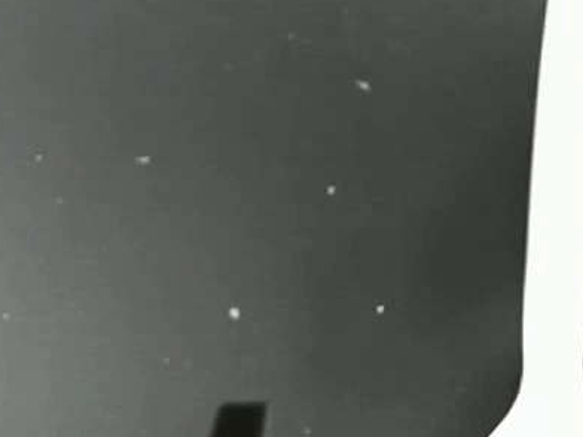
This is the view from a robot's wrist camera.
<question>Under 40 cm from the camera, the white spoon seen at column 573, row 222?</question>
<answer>Yes</answer>
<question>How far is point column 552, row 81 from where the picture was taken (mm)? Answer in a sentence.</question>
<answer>From the lens, point column 552, row 81 is about 182 mm away.</answer>
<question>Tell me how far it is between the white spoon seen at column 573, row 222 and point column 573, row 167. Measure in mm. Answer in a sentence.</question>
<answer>Measured in 3D, the distance from the white spoon seen at column 573, row 222 to point column 573, row 167 is 10 mm.</answer>
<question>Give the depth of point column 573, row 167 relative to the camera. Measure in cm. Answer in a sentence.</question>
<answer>The z-distance from the camera to point column 573, row 167 is 18.5 cm.</answer>
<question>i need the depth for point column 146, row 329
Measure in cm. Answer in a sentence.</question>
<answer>The camera is separated from point column 146, row 329 by 19.6 cm.</answer>
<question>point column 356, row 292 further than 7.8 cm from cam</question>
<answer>Yes</answer>
